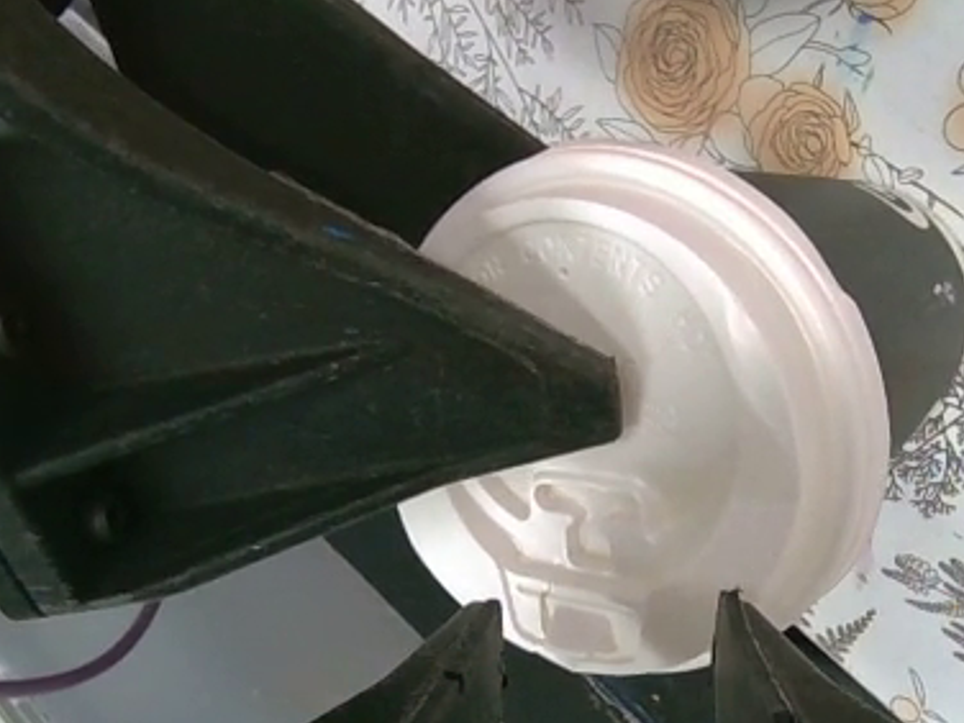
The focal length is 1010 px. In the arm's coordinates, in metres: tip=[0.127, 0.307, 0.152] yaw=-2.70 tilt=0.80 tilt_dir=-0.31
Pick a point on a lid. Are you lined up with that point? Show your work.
Lid: at (744, 473)
Where the gripper would land, going straight down: (672, 587)
Error right in the picture ≈ 0.011 m
Error up in the picture ≈ 0.021 m
Picture right, in the arm's axes = (cos(yaw), sin(yaw)) = (cos(-2.70), sin(-2.70)) = (-0.904, -0.427)
Picture up, in the arm's axes = (-sin(yaw), cos(yaw)) = (0.427, -0.904)
Move = error right * picture right + error up * picture up = 0.011 * (-0.904, -0.427) + 0.021 * (0.427, -0.904) = (-0.001, -0.024) m
New position = tip + move = (0.127, 0.307) + (-0.001, -0.024) = (0.126, 0.283) m
Length of the move = sqrt((-0.001)^2 + (-0.024)^2) = 0.024 m
Lined up (within 0.02 m)? 0.024 >= 0.02, so no
